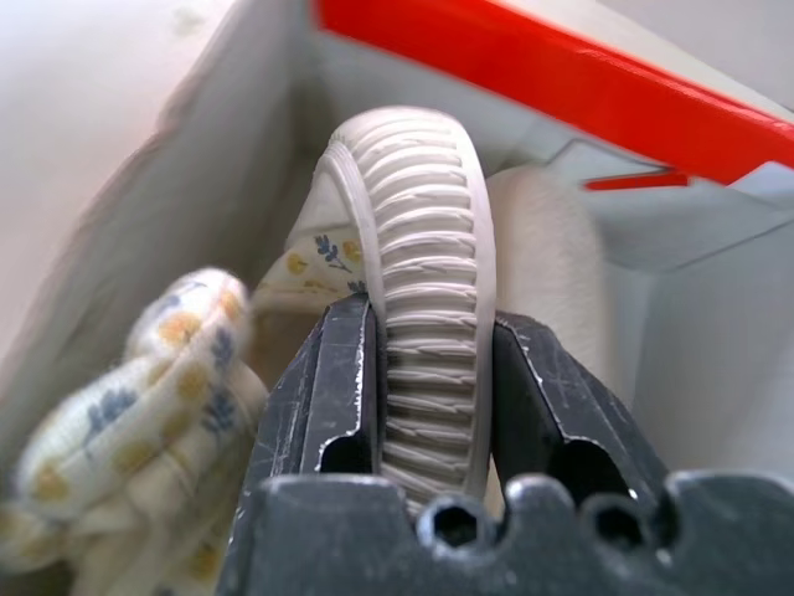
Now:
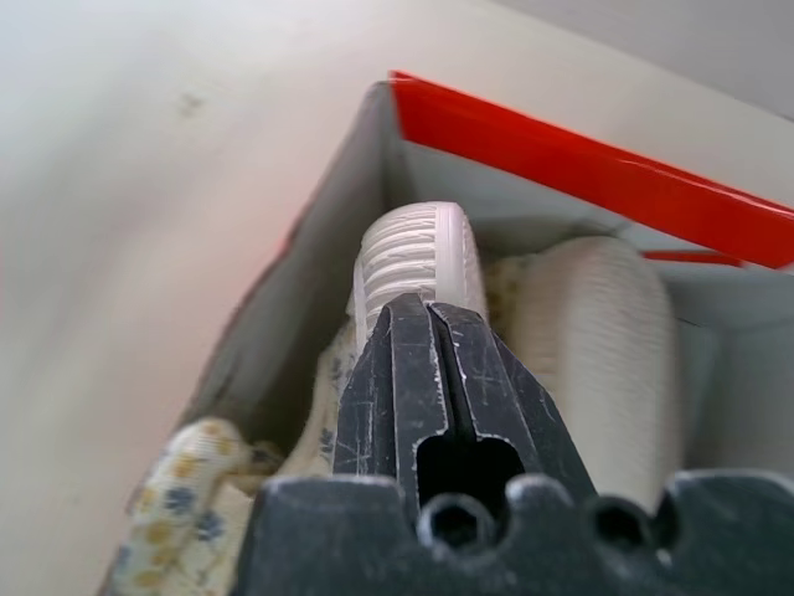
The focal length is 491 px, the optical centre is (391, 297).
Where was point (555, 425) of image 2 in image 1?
on the gripper
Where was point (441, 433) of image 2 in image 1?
on the gripper
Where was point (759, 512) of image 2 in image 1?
on the gripper
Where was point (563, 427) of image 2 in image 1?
on the gripper
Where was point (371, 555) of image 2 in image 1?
on the gripper
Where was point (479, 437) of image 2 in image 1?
on the gripper
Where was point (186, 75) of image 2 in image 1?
out of view
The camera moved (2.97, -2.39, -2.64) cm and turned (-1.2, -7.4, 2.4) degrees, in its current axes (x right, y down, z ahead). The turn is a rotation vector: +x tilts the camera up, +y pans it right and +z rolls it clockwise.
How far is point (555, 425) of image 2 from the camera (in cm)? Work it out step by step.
In image 1: it moves with the camera, so can't triangulate
Depth ≈ 6.4 cm
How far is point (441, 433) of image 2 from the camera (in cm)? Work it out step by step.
In image 1: it moves with the camera, so can't triangulate
Depth ≈ 5.9 cm
